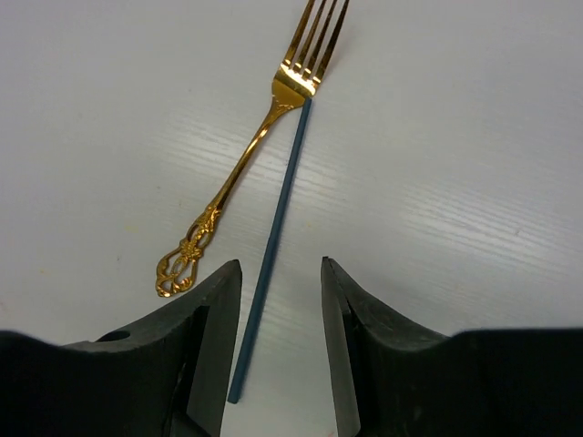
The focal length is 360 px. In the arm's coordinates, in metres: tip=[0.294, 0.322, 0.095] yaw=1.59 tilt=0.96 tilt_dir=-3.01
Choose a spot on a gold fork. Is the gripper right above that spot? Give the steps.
Gold fork: pixel (296, 82)
Spot straight below the gripper: (301, 262)
Error right in the image ≈ -0.001 m
Error up in the image ≈ 0.105 m
Image right, in the arm's axes = (cos(yaw), sin(yaw)) = (cos(1.59), sin(1.59)) = (-0.019, 1.000)
Image up, in the arm's axes = (-sin(yaw), cos(yaw)) = (-1.000, -0.019)
Move = error right × image right + error up × image up = -0.001 × (-0.019, 1.000) + 0.105 × (-1.000, -0.019) = (-0.105, -0.003) m
Goal = tip + move = (0.294, 0.322) + (-0.105, -0.003) = (0.189, 0.319) m
Distance to move = √((-0.105)² + (-0.003)²) = 0.105 m
Lined up (within 0.02 m)? 0.105 ≥ 0.02, so no
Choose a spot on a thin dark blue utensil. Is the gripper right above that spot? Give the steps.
Thin dark blue utensil: pixel (243, 360)
Spot straight below the gripper: (301, 262)
Error right in the image ≈ -0.036 m
Error up in the image ≈ -0.057 m
Image right, in the arm's axes = (cos(yaw), sin(yaw)) = (cos(1.59), sin(1.59)) = (-0.019, 1.000)
Image up, in the arm's axes = (-sin(yaw), cos(yaw)) = (-1.000, -0.019)
Move = error right × image right + error up × image up = -0.036 × (-0.019, 1.000) + (-0.057) × (-1.000, -0.019) = (0.058, -0.035) m
Goal = tip + move = (0.294, 0.322) + (0.058, -0.035) = (0.352, 0.287) m
Distance to move = √(0.058² + (-0.035)²) = 0.068 m
Lined up (within 0.02 m)? 0.068 ≥ 0.02, so no
